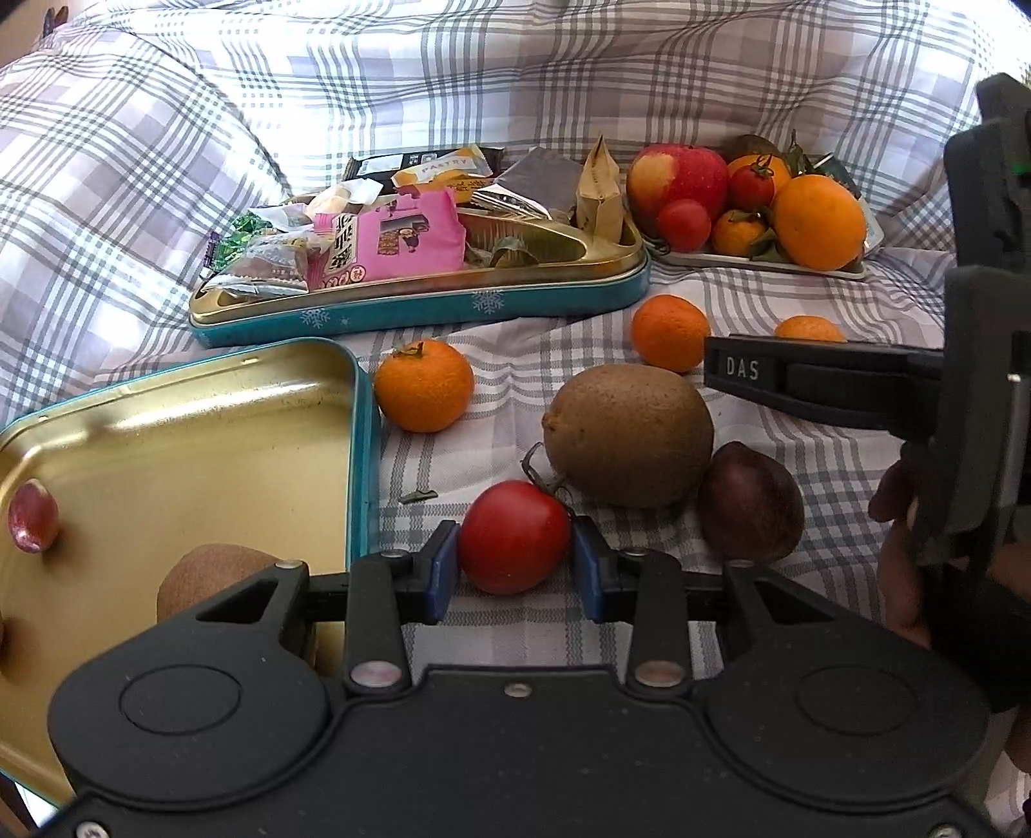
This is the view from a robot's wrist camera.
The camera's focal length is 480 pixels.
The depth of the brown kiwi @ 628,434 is 14.6 centimetres.
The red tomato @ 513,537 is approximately 3.2 centimetres in width.
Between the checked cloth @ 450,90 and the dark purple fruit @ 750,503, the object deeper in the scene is the checked cloth.
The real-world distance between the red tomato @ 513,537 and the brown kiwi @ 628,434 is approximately 4.7 centimetres.
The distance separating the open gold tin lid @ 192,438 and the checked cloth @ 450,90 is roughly 34.5 centimetres.
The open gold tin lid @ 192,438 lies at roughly 20.4 centimetres from the camera.
